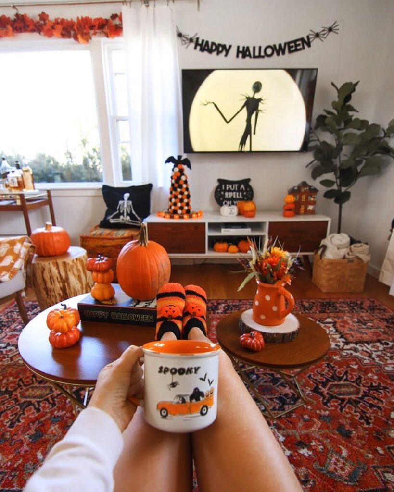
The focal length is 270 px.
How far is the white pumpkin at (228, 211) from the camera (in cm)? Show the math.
Edge pixels: (219, 210), (237, 210)
Real span ≈ 16.8 cm
Apparent span = 237 − 219 = 18 px
Distance from the camera = focal length × real span / apparent span = 270 × 16.8 / 18 = 252.0 cm
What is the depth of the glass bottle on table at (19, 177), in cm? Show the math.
Edge pixels: (17, 161), (21, 190)
Real span ≈ 26.8 cm
Apparent span = √((21 − 17)² + (190 − 161)²) = 29 px
Distance from the camera = focal length × real span / apparent span = 270 × 26.8 / 29 = 249.5 cm
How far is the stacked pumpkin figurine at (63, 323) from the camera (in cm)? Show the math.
Edge pixels: (62, 304), (62, 348)
Real span ≈ 14.8 cm
Apparent span = 348 − 304 = 44 px
Distance from the camera = focal length × real span / apparent span = 270 × 14.8 / 44 = 90.8 cm
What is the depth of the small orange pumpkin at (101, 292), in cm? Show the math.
Edge pixels: (90, 292), (114, 292)
Real span ≈ 9.1 cm
Apparent span = 114 − 90 = 24 px
Distance from the camera = focal length × real span / apparent span = 270 × 9.1 / 24 = 102.4 cm
